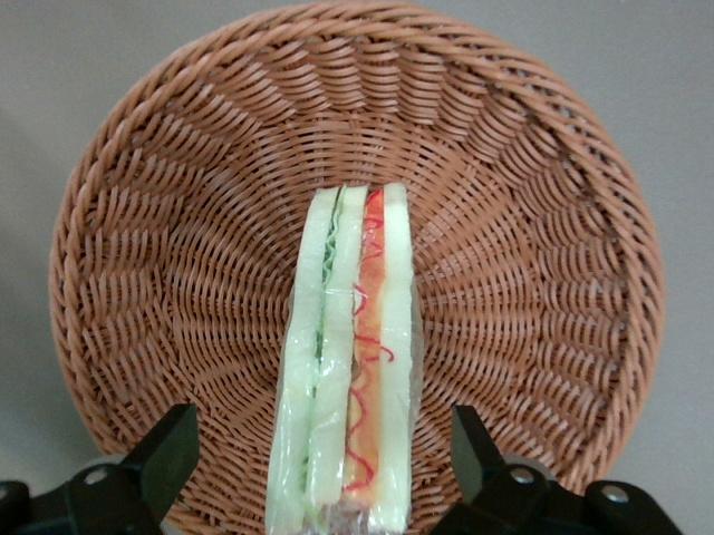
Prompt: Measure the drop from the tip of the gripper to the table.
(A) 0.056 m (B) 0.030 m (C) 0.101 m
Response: (C) 0.101 m

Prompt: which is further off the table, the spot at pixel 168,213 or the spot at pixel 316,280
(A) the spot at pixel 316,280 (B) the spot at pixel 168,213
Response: (A) the spot at pixel 316,280

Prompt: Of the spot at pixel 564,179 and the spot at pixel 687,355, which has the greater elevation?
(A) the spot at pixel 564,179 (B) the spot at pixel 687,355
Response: (A) the spot at pixel 564,179

